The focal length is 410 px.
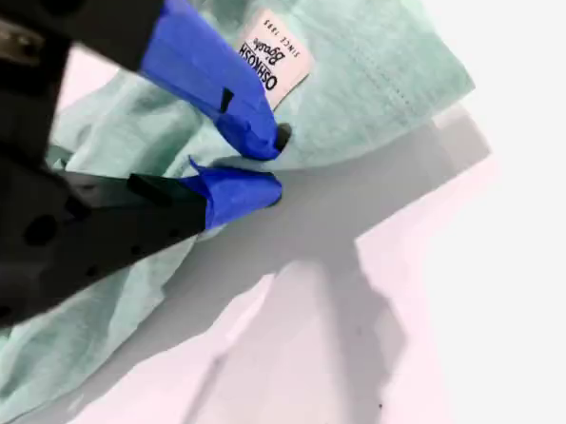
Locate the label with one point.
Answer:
(273, 55)

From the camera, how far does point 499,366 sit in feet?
0.335

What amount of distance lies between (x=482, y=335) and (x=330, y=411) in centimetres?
4.7

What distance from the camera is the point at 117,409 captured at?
151 millimetres

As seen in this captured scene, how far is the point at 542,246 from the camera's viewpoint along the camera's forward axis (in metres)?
0.108

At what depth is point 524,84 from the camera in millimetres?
131

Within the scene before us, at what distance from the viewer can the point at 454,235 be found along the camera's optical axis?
12.1cm

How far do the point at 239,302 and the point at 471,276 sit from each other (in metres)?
0.078

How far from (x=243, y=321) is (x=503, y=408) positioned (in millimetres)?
80

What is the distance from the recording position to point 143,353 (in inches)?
6.17

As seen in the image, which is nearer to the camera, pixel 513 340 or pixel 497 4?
pixel 513 340

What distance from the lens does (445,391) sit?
10.5 centimetres

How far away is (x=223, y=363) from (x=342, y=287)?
0.049 meters

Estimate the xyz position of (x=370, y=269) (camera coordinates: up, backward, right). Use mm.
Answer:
(-20, -129, 28)

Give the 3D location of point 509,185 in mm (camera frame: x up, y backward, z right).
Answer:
(9, -119, 68)

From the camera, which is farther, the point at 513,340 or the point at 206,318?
the point at 206,318

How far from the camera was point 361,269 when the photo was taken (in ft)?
0.428
